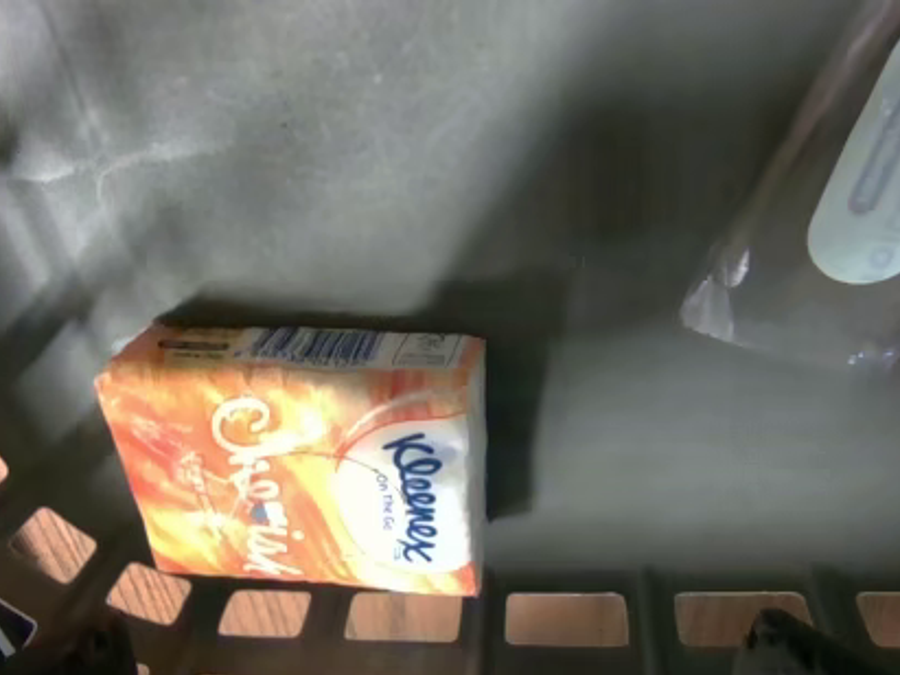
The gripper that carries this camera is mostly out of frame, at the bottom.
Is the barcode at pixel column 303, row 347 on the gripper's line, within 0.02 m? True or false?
false

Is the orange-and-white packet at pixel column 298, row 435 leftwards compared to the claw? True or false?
true

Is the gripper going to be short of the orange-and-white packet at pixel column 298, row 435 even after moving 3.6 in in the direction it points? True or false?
false

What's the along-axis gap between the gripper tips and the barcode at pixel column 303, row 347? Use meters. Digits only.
0.061

